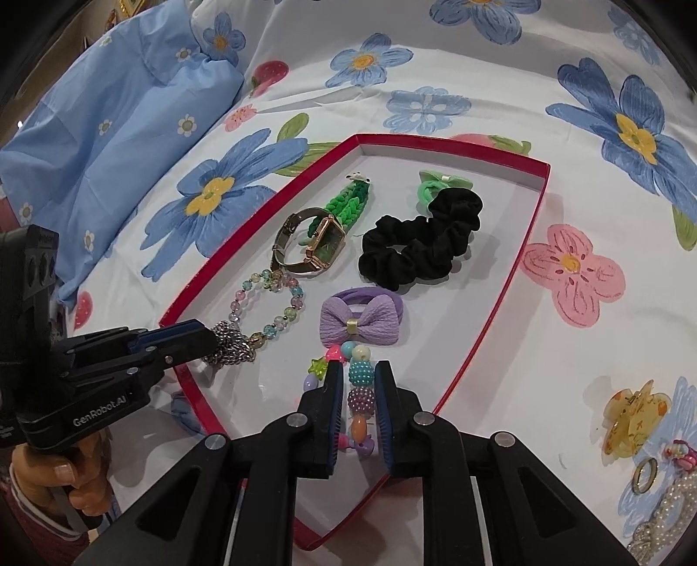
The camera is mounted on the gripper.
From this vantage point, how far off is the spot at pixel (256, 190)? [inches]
10.8 in
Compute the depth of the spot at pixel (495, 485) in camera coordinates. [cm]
5.1 cm
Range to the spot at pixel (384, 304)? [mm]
144 mm
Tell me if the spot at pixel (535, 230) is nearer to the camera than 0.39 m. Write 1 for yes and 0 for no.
1
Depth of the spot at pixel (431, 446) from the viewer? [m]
0.064 m
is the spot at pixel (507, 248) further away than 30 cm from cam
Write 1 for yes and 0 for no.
0
